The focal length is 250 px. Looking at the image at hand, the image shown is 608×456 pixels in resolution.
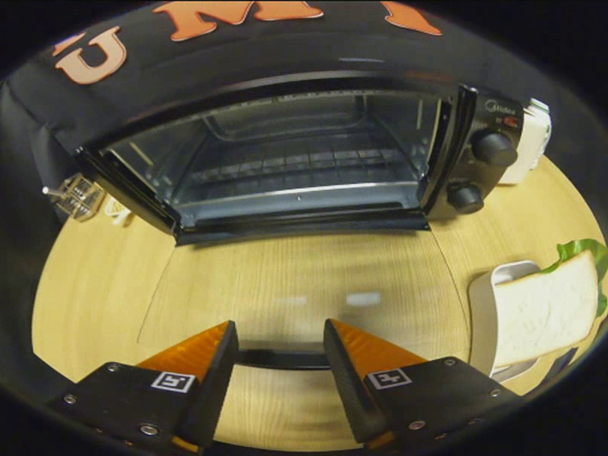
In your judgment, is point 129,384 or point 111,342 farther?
point 111,342

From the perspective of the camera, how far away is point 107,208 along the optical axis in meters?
0.388

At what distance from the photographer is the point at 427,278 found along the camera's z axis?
230 millimetres

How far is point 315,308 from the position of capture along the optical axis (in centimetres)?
23.6

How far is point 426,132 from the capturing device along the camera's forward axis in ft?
0.574

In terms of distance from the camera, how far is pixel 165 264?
297 mm

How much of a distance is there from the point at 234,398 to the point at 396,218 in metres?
0.280

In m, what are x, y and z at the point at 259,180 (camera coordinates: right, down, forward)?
(-0.058, -0.074, 0.321)

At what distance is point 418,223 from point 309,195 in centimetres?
12.2

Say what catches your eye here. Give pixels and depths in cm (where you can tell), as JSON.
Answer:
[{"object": "white plate", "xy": [484, 299], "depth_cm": 19.8}, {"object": "toaster oven", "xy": [309, 156]}, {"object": "wooden table", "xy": [106, 292], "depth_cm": 29.4}, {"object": "door handle", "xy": [280, 357], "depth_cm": 21.0}, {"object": "sandwich", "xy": [546, 311]}]

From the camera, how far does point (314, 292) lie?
246mm

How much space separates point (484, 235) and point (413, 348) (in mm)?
170

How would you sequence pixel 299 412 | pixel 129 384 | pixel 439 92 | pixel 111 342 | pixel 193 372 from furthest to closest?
1. pixel 111 342
2. pixel 299 412
3. pixel 439 92
4. pixel 193 372
5. pixel 129 384

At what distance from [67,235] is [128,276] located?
1.143 feet

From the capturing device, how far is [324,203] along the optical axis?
27.0 cm

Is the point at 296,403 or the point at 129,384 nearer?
the point at 129,384

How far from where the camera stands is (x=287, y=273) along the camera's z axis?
0.261 metres

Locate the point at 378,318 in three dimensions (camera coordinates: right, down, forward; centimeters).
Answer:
(7.6, 10.0, 21.9)
